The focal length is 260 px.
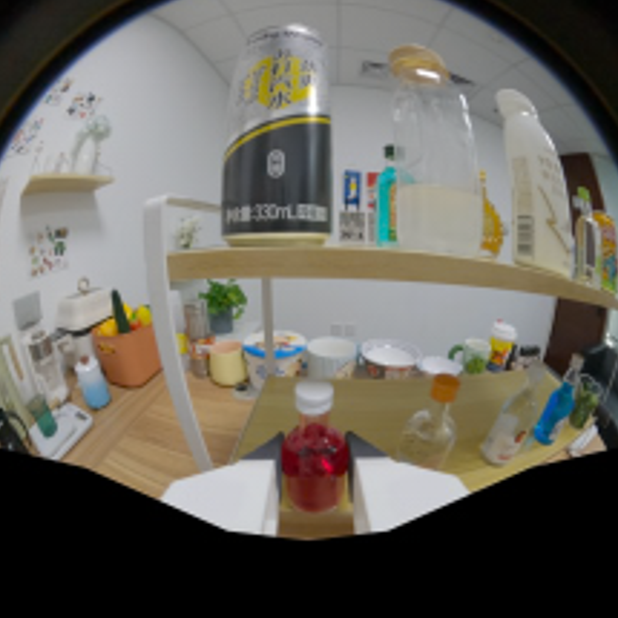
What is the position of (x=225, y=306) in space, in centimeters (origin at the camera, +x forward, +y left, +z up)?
(126.6, 43.6, 1.6)

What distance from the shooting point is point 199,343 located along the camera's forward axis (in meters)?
0.570

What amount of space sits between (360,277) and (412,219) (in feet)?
0.156

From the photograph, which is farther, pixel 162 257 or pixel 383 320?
pixel 383 320

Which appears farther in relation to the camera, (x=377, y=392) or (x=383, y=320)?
(x=383, y=320)

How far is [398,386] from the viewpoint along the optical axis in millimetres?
293

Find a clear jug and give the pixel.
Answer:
(435, 156)

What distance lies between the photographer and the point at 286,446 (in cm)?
10.6

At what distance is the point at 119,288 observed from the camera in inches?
32.45

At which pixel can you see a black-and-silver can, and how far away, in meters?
[277,136], 0.085 meters

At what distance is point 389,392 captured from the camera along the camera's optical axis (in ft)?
0.928

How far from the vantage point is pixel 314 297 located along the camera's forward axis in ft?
6.488

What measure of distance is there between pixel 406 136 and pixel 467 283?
3.18 inches

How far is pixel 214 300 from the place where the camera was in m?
1.257

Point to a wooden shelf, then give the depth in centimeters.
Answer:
(389, 268), 8.6 centimeters

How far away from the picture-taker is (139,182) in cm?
84.1

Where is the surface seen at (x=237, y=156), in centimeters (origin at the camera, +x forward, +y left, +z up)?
(9.0, 3.1, 6.6)

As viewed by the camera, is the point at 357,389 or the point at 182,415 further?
the point at 357,389

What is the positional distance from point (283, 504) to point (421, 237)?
0.188m

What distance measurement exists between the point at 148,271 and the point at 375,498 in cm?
11.7
